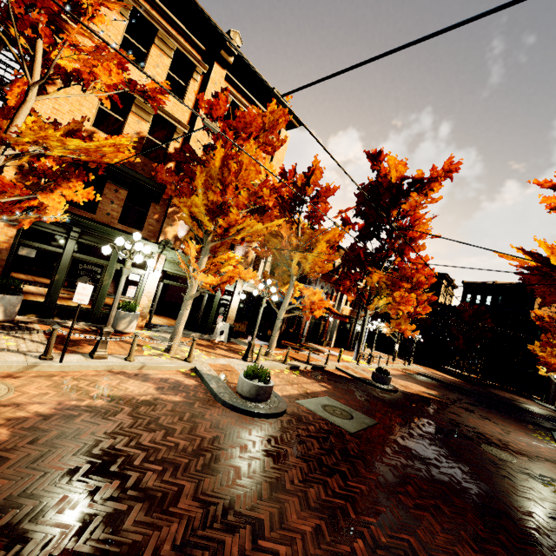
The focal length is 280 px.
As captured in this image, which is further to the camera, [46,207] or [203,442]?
[46,207]

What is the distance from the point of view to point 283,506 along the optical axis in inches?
167

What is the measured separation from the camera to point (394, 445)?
7.76 metres

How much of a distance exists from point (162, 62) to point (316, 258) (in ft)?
35.2

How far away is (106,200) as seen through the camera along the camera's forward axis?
10844mm

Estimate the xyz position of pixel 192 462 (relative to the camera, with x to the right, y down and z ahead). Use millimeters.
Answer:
(-1443, 3113, 4688)

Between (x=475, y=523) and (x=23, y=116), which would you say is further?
(x=23, y=116)

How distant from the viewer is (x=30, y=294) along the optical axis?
1333cm

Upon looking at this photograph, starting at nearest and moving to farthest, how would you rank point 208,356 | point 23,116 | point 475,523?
1. point 475,523
2. point 23,116
3. point 208,356

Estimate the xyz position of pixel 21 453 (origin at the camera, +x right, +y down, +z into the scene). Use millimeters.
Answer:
(-3598, 2454, 3896)

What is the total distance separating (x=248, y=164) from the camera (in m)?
9.29

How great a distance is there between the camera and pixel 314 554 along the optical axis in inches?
140

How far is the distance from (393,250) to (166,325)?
1577 centimetres

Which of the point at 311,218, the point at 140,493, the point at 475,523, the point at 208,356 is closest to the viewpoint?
the point at 140,493

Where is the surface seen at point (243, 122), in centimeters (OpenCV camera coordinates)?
(-111, -501, 898)

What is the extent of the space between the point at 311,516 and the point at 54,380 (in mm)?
5944

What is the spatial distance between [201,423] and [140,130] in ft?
37.2

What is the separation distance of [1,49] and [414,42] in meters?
9.53

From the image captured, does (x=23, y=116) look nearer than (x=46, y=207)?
Yes

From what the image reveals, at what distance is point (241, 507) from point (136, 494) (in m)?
1.44

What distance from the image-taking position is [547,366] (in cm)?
1414

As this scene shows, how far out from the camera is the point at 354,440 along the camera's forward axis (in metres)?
7.30

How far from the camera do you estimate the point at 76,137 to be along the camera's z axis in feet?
23.0
